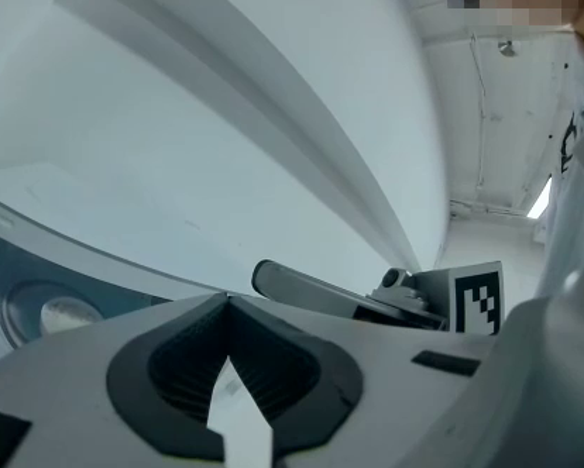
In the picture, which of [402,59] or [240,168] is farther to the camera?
[402,59]

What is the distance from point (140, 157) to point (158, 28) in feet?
1.03

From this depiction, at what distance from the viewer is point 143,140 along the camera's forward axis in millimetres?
343

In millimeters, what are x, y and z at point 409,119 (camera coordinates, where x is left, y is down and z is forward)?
(-690, -590, 1065)

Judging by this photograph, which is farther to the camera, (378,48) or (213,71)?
(378,48)

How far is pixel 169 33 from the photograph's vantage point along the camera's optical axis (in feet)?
0.95

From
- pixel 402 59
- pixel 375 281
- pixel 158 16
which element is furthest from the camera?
pixel 375 281

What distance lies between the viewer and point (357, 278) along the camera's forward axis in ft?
4.54

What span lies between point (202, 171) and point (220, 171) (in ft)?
0.17

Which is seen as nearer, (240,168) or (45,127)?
(45,127)

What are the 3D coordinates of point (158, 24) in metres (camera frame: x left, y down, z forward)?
(0.271, -0.467, 0.263)

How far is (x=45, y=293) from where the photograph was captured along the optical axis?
8.17 inches

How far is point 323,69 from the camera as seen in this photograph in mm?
470

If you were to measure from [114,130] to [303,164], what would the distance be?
1.947ft

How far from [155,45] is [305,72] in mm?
362

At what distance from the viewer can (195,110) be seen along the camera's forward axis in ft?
1.33

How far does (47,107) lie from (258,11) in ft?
1.59

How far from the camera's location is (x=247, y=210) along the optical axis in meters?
0.61

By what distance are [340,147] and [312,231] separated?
1.127 feet

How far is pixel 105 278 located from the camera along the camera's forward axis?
0.15 m

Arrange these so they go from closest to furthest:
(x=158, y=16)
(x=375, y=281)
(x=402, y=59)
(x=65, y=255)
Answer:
(x=65, y=255) < (x=158, y=16) < (x=402, y=59) < (x=375, y=281)

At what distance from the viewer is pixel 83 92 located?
0.716 ft

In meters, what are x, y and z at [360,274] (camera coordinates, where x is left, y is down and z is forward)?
(-0.428, 0.255, 1.393)
